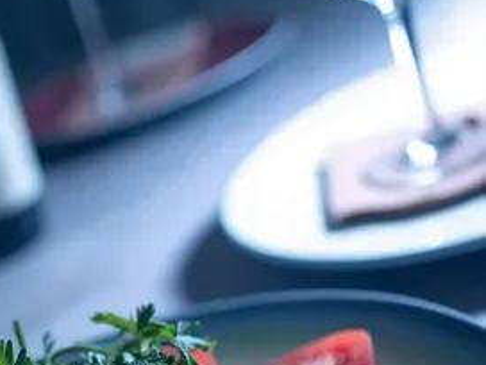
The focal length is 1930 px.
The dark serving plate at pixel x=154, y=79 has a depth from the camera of 134 centimeters.
